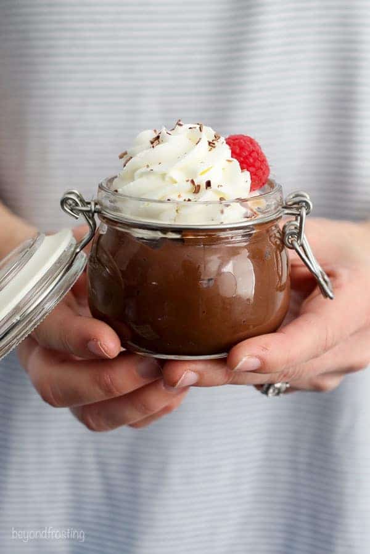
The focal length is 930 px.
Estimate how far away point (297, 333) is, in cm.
43.6
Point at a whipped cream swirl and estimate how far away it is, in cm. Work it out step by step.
Location: (182, 177)
Opposite edges: (122, 170), (249, 184)
Span in pixels = √((249 - 122)² + (184 - 170)²) = 128 px
Physical span ≈ 5.9 cm
Distance = focal length · physical span / span in pixels = 930 · 5.9 / 128 = 42.9 cm
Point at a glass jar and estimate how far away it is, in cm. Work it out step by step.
Location: (190, 271)
Opposite edges: (88, 281), (308, 260)
Span in pixels = √((308 - 88)² + (281 - 260)²) = 221 px
Physical span ≈ 10.0 cm
Distance = focal length · physical span / span in pixels = 930 · 10.0 / 221 = 42.1 cm
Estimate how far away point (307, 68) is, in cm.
57.1
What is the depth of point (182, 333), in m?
0.417
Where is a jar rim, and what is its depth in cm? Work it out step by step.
Location: (155, 200)
Opposite edges: (98, 189), (282, 192)
Span in pixels = √((282 - 98)² + (192 - 189)²) = 184 px
Physical span ≈ 8.7 cm
Distance = focal length · physical span / span in pixels = 930 · 8.7 / 184 = 44.0 cm
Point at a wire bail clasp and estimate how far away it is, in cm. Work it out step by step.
Location: (300, 239)
Opposite edges: (288, 194), (324, 297)
Span in pixels = √((324 - 288)² + (297 - 194)²) = 109 px
Physical span ≈ 5.2 cm
Distance = focal length · physical span / span in pixels = 930 · 5.2 / 109 = 44.4 cm
